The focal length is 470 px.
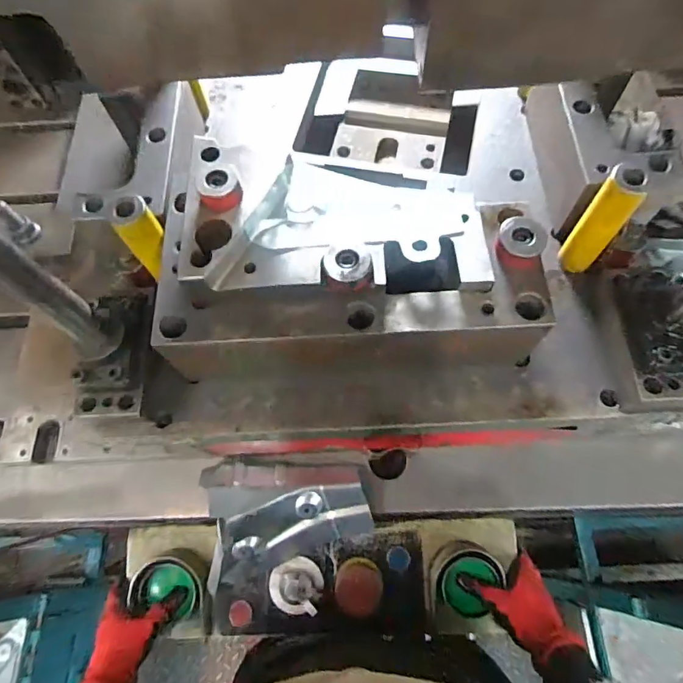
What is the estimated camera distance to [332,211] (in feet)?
1.531

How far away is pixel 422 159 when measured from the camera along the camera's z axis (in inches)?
27.84

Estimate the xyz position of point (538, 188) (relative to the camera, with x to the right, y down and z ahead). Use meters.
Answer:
(0.254, -0.197, 0.609)

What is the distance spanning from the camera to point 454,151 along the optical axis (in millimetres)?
707

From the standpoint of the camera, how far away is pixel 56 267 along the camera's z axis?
688 mm

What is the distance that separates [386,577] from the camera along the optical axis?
1.919 ft

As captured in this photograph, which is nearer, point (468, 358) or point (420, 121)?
point (468, 358)

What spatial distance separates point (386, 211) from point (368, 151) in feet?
1.006

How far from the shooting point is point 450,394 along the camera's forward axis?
0.517m

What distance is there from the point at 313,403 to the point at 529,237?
27.7cm

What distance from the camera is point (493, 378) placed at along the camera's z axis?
1.674 feet

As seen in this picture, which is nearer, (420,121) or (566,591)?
(420,121)

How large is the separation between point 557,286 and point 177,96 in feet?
1.695

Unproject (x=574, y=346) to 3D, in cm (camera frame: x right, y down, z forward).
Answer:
(26.0, 0.6, 52.9)

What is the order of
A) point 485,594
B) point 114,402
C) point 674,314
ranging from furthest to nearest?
point 485,594
point 114,402
point 674,314

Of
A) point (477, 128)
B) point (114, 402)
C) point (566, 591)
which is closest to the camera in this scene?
point (114, 402)

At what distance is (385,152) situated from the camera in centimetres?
72.2

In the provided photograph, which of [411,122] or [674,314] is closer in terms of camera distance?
[674,314]

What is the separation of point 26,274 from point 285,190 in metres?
0.233

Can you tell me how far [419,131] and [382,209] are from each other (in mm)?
347

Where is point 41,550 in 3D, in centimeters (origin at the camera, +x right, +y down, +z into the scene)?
(-58.4, 40.7, 92.1)

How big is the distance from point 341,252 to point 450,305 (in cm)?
11.5

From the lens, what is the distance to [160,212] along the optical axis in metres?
0.511
